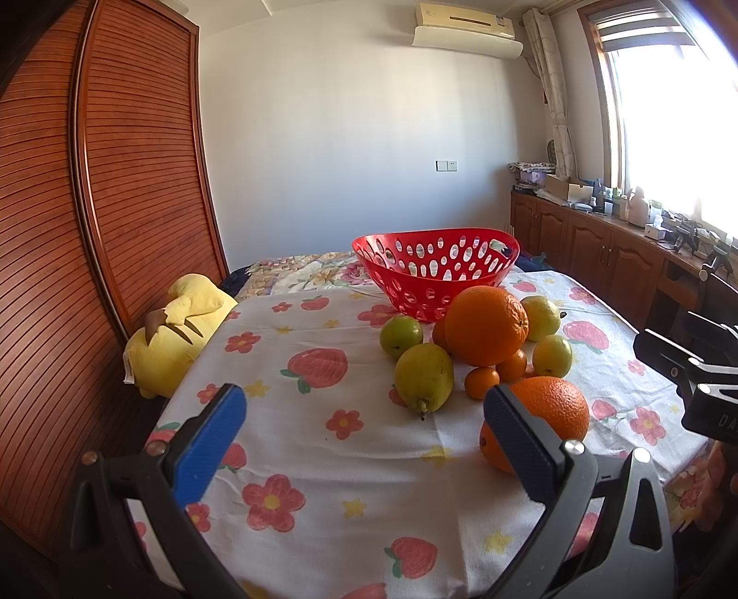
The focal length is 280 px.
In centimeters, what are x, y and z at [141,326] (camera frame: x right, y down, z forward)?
(-67.9, 6.1, 65.7)

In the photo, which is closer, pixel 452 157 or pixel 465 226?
pixel 452 157

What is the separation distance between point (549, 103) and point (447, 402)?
2404 millimetres

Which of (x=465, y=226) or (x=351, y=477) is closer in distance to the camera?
(x=351, y=477)

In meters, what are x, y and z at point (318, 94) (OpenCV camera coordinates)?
(-0.363, -1.580, 1.660)

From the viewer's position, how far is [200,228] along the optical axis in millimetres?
1056

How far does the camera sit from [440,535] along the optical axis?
148 mm

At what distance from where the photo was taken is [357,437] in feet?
0.786

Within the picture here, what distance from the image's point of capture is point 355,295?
19.53 inches

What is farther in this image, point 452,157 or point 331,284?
point 452,157

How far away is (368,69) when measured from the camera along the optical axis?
1.575 metres

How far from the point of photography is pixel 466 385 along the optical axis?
262 millimetres

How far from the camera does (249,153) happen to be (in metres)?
1.846

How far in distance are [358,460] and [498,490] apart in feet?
0.397

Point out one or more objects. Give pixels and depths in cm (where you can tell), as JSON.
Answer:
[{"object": "yellow plush toy", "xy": [175, 336], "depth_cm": 52.1}, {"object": "yellow pear", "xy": [423, 378], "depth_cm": 24.0}, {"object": "empty red perforated basket", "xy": [435, 267], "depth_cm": 50.7}, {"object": "slatted wooden wardrobe", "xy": [92, 230]}, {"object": "flowered tablecloth", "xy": [324, 438], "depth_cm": 24.0}, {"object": "big orange", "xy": [486, 325], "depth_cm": 23.3}]

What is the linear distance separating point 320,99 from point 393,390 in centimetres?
217.5

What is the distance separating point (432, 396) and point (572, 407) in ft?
0.401

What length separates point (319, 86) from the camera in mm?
1626
